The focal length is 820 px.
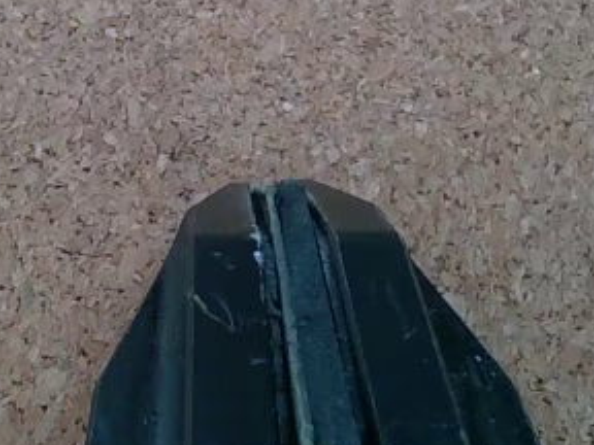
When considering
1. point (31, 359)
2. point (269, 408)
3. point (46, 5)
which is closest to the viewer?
point (269, 408)

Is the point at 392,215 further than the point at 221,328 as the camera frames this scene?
Yes

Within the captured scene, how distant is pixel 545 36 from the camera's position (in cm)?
12.9

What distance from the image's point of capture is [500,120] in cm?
12.1

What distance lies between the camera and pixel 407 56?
0.124 meters

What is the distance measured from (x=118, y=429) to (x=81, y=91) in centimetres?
6.3

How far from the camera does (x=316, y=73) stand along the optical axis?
0.121 metres

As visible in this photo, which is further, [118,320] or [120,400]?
[118,320]

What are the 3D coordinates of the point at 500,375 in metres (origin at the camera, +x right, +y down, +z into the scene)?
(0.017, 0.013, 0.072)

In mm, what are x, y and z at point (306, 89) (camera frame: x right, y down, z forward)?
(1, -20, 120)

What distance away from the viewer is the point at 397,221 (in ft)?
0.367

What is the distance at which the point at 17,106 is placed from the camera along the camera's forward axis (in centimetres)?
11.5

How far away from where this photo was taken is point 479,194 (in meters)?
0.116

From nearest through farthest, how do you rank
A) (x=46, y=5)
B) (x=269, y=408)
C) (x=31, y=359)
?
(x=269, y=408) < (x=31, y=359) < (x=46, y=5)

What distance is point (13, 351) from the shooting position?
9.9 cm

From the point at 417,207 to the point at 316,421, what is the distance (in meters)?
0.056

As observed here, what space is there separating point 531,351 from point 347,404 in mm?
49

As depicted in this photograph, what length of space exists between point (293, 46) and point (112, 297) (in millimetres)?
48

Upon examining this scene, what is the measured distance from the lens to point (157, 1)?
0.412 feet

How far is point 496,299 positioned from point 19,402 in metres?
0.061

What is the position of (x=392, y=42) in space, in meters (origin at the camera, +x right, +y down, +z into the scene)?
(0.015, -0.028, 0.125)

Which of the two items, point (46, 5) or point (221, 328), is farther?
point (46, 5)
